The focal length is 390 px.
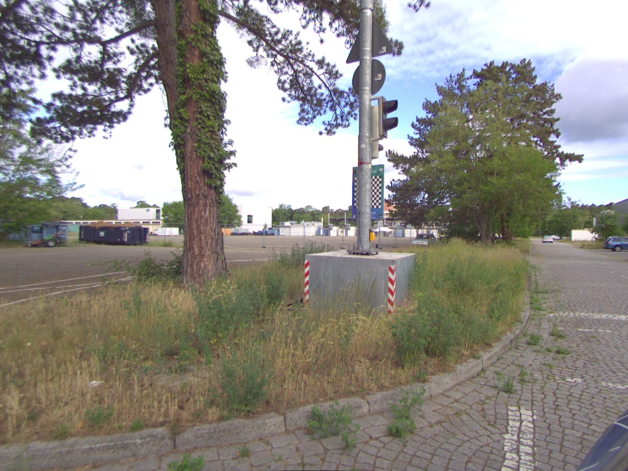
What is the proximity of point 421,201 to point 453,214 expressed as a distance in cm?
687

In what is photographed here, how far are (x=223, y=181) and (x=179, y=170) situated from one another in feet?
2.69

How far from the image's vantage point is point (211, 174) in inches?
282

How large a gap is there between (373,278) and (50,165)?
998 inches

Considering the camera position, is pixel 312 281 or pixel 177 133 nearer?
pixel 312 281

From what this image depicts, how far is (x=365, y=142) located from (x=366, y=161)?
0.28m

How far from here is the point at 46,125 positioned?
11.1m

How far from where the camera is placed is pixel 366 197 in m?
6.19

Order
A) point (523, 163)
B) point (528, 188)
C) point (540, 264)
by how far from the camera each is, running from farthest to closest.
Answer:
point (523, 163)
point (528, 188)
point (540, 264)

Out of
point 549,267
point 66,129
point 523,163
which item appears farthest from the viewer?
point 523,163

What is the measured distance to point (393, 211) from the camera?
41634 millimetres

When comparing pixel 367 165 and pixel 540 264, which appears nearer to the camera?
pixel 367 165

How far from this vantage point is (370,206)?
6213 millimetres

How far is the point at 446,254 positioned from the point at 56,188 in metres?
25.1

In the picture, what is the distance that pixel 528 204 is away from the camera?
31.9 meters

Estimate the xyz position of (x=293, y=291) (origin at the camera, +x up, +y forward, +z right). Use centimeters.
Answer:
(-102, 750, -38)

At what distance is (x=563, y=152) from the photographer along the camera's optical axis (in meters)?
40.0

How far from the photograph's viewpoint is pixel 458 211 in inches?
1498

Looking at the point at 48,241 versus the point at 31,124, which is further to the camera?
the point at 48,241

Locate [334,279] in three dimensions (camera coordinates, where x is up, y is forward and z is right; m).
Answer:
(-0.62, 5.76, 0.30)

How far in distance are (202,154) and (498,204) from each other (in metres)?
33.4

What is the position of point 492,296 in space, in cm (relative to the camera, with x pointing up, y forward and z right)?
(-103, 682, 313)

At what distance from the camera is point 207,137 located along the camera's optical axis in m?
7.06
